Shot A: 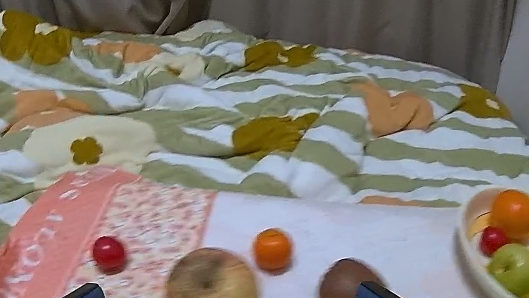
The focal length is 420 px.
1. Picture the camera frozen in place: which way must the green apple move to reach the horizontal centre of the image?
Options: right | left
left
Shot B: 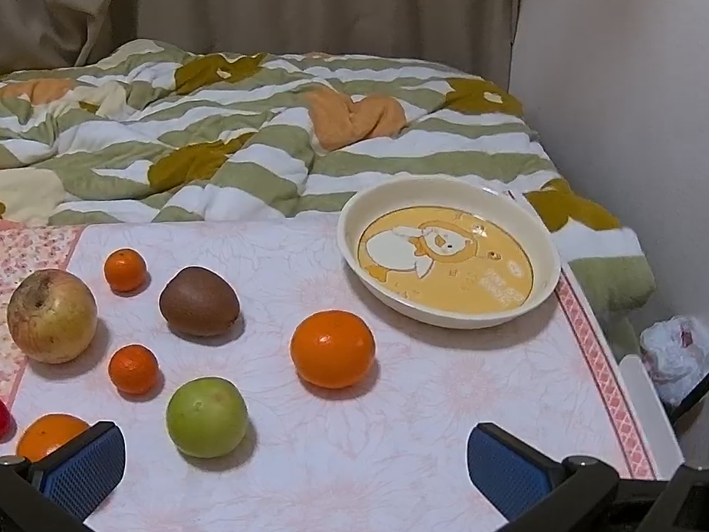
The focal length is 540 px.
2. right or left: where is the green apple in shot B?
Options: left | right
left
